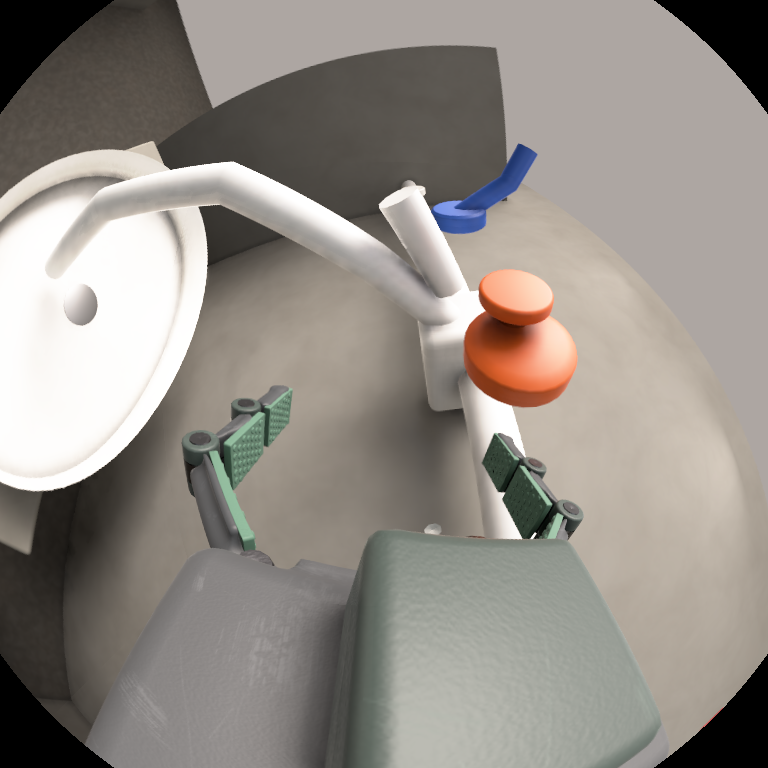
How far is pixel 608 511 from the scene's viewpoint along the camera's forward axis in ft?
1.225

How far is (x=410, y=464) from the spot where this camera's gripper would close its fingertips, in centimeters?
37.9

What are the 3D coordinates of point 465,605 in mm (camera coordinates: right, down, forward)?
(8, 22, 21)

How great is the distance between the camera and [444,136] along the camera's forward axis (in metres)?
0.996

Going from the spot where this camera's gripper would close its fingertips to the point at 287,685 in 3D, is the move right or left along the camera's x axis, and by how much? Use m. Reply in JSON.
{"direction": "left", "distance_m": 0.018}

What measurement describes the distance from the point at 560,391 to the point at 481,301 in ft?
0.341

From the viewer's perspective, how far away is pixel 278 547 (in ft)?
1.518

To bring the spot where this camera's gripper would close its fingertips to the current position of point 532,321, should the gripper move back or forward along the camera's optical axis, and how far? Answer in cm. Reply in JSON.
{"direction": "forward", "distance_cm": 3.7}

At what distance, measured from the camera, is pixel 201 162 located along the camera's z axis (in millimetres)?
970

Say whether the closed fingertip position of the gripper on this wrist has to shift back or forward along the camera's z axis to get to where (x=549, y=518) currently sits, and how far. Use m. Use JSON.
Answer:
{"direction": "back", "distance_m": 0.066}

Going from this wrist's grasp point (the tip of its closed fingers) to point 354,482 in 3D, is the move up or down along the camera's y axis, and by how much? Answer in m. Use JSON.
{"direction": "down", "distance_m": 0.161}

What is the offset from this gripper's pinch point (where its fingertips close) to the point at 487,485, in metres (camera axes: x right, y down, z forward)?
(0.127, 0.100, 0.159)

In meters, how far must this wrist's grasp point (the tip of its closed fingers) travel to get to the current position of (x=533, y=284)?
0.184

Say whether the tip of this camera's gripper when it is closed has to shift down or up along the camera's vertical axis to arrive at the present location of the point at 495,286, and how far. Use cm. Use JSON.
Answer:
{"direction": "up", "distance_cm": 11.5}

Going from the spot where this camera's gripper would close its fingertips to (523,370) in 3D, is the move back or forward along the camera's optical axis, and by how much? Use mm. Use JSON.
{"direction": "forward", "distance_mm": 39}

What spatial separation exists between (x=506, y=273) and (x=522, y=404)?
0.123 metres

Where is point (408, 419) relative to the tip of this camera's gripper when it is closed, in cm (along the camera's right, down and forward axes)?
(4.6, 4.5, 41.5)

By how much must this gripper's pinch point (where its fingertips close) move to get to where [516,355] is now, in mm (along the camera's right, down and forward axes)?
(106, -53, 49)

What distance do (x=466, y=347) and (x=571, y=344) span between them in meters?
0.101

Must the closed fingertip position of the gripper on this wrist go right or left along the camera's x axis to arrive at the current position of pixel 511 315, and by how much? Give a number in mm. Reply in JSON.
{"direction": "right", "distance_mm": 97}
